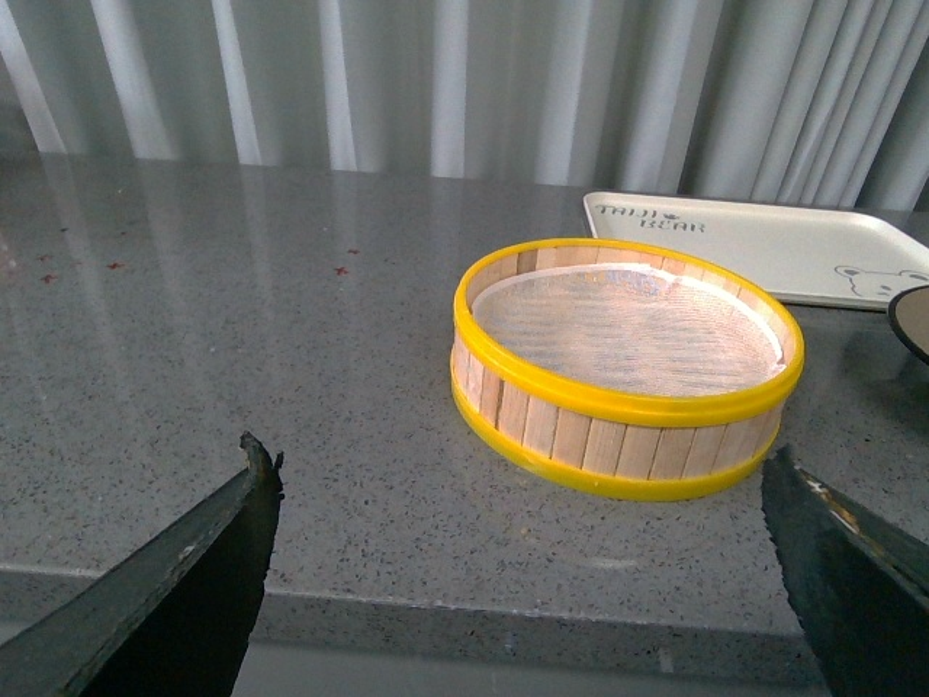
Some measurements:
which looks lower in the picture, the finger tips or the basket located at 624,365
The finger tips
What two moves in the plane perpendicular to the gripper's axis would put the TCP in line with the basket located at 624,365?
Right: 9.6 cm and down: 12.3 cm
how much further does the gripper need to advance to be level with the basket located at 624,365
Approx. 24.7 cm
